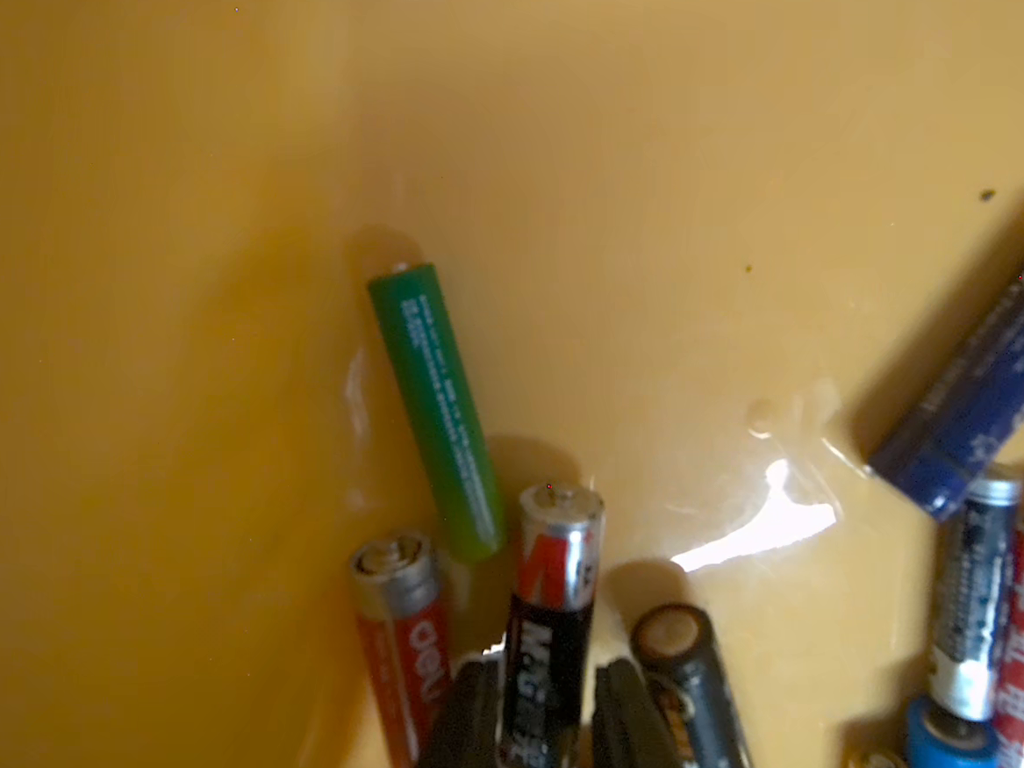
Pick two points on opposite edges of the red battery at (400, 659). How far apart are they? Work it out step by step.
Actual span ≈ 1.2 cm
Edges: (368, 664), (446, 652)
Span in the image = √((446 − 368)² + (664 − 652)²) = 79 px
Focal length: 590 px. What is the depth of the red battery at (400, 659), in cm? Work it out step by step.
Distance = focal length × actual span ÷ span in the image = 590 × 1.2 ÷ 79 = 9.0 cm
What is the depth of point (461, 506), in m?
0.090
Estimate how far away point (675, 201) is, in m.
0.092
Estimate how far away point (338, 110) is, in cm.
8.6
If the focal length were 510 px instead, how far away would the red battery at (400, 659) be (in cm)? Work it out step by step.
Distance = focal length × actual span ÷ span in the image = 510 × 1.2 ÷ 79 = 7.7 cm
